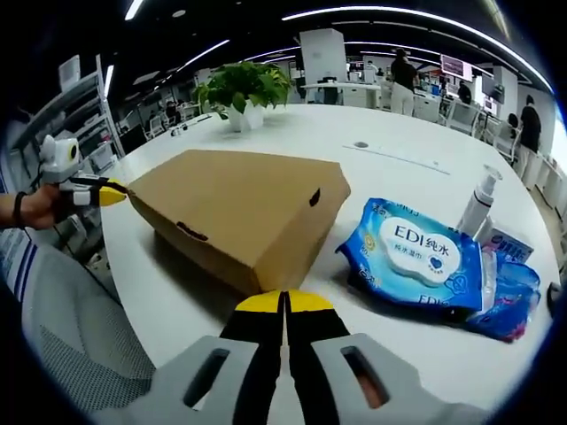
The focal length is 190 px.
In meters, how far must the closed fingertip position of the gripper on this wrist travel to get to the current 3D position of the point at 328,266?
0.089

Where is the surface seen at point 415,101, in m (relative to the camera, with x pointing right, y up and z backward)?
(1.852, 1.522, -1.815)

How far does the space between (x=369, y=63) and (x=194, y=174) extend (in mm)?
6343

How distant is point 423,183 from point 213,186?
0.373 m

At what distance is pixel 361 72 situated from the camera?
391.5 cm

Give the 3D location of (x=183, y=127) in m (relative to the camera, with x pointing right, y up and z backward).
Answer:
(-0.708, 0.572, -1.088)

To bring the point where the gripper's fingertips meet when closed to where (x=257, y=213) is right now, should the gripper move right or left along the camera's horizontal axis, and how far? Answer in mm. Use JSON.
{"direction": "left", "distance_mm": 31}

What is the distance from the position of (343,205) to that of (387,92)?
9.337 feet

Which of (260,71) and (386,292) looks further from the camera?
(260,71)

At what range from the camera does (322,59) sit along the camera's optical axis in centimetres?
395.6

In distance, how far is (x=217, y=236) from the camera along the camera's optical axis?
12.2cm

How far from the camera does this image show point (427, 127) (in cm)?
57.5

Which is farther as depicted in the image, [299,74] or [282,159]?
[299,74]

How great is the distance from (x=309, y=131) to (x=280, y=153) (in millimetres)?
186

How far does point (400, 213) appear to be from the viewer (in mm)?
201

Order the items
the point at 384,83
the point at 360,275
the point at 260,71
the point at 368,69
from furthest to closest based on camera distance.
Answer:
the point at 368,69
the point at 384,83
the point at 260,71
the point at 360,275

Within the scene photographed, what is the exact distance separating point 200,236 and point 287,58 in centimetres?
640.0

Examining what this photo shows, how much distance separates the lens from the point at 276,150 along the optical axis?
487mm

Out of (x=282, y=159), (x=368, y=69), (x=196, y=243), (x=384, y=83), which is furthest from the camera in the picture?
(x=368, y=69)

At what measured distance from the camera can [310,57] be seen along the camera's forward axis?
4025 millimetres

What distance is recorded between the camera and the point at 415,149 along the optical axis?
418 millimetres

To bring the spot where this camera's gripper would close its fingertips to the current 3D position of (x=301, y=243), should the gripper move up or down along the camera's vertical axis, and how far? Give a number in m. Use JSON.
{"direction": "up", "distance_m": 0.028}

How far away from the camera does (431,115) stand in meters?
1.793

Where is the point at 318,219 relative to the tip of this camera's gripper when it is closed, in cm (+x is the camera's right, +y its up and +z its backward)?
(1.8, 4.7, -3.4)

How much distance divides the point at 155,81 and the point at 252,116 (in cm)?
635.7

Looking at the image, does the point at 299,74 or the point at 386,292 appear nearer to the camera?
the point at 386,292

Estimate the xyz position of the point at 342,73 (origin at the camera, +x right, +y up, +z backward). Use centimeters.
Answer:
(161.2, 380.0, -401.1)
